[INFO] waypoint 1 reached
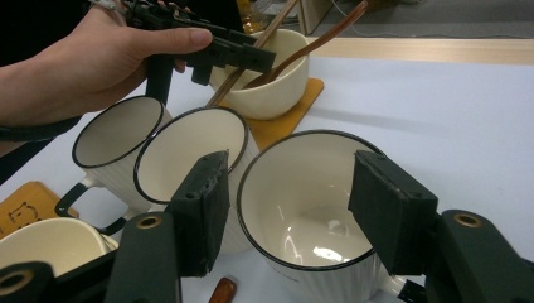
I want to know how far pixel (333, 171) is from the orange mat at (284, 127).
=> I'd say 13.5 cm.
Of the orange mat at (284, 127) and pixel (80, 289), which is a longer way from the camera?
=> The orange mat at (284, 127) is further away.
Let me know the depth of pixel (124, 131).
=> It's about 28.3 cm away.
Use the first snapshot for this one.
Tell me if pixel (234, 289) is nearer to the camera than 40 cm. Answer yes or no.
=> yes
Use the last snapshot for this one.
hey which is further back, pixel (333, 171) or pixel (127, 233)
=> That would be pixel (333, 171).
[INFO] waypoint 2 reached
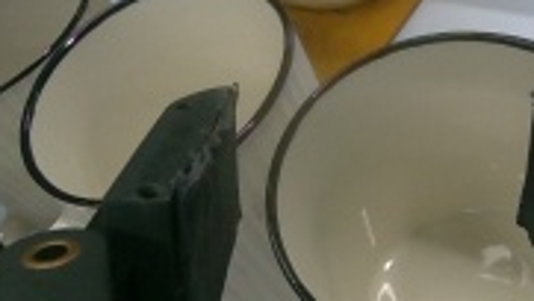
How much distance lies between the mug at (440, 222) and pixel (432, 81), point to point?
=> About 7.0 cm apart.
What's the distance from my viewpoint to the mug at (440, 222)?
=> The mug at (440, 222) sits about 22.8 cm away.
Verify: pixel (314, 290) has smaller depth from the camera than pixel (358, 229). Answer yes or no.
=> yes
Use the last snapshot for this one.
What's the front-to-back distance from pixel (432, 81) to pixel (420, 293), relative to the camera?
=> 4.7 cm farther.
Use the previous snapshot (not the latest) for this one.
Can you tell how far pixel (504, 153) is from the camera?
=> Its depth is about 23.1 cm.
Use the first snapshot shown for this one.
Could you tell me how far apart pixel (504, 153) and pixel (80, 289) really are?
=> Approximately 29.9 cm.
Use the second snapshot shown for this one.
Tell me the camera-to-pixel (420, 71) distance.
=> Roughly 17.4 cm from the viewpoint.
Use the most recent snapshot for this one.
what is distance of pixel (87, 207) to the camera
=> Depth: 17.4 cm.
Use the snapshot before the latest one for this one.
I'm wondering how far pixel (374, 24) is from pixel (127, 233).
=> Looks like 192.7 cm.
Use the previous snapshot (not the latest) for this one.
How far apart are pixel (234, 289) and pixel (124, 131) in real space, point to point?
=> 19.1 cm or so.
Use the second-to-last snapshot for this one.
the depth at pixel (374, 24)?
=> It's 167.2 cm away.
